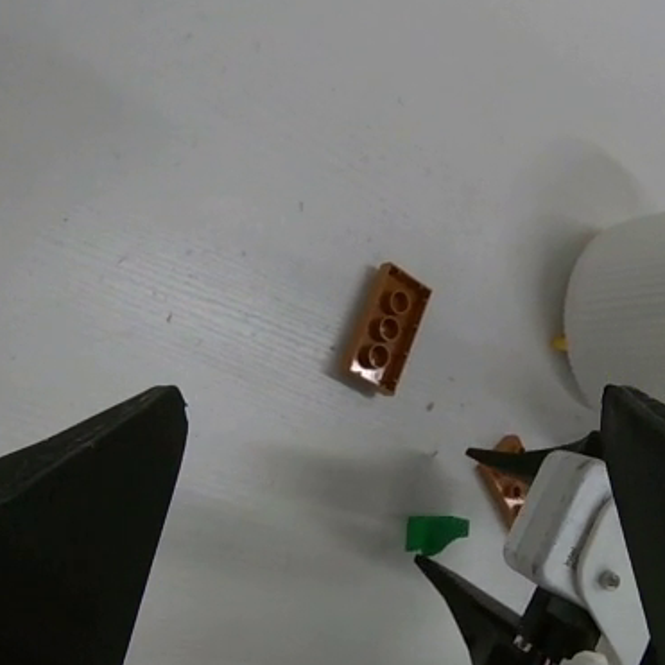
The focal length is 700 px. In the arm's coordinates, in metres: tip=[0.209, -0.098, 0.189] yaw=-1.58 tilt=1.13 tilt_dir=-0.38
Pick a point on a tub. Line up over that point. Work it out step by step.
Tub: pixel (626, 309)
Spot straight below the gripper: (134, 406)
Offset right in the picture: about 0.254 m
Offset up in the picture: about 0.054 m
Picture right, in the arm's axes = (cos(yaw), sin(yaw)) = (cos(-1.58), sin(-1.58)) = (-0.009, -1.000)
Picture up, in the arm's axes = (-sin(yaw), cos(yaw)) = (1.000, -0.009)
Move = offset right * picture right + offset up * picture up = 0.254 * (-0.009, -1.000) + 0.054 * (1.000, -0.009) = (0.052, -0.254) m
New position = tip + move = (0.209, -0.098) + (0.052, -0.254) = (0.261, -0.352) m
Length of the move = sqrt(0.052^2 + (-0.254)^2) = 0.259 m
Lined up to begin with (within 0.02 m)? 0.259 >= 0.02, so no
